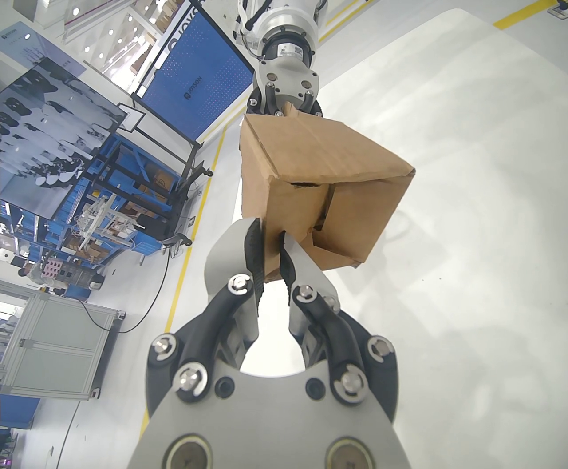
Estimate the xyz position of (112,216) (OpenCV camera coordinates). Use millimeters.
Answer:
(-1827, -253, 2371)

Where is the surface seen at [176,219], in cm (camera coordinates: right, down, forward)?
(-108.3, -21.6, 240.6)

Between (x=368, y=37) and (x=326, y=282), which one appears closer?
(x=326, y=282)

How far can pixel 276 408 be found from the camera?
5.3 centimetres

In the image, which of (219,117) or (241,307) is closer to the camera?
(241,307)

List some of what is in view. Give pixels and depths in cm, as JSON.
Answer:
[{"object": "brown corrugated cardboard carton", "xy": [319, 177], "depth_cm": 10.4}]

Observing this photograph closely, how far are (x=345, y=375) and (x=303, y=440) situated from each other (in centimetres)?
1.9

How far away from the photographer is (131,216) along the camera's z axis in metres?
2.346

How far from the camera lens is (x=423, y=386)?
18.8 centimetres

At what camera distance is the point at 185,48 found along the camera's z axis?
7.844ft

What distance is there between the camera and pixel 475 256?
208mm

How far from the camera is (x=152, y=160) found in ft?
9.249

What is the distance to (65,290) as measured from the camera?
4.139m

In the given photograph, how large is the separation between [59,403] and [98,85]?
186.59 inches

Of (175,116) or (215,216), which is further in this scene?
(175,116)

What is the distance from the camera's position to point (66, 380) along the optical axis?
1995mm

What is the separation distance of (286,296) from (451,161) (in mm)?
293

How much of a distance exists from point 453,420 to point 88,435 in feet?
11.026
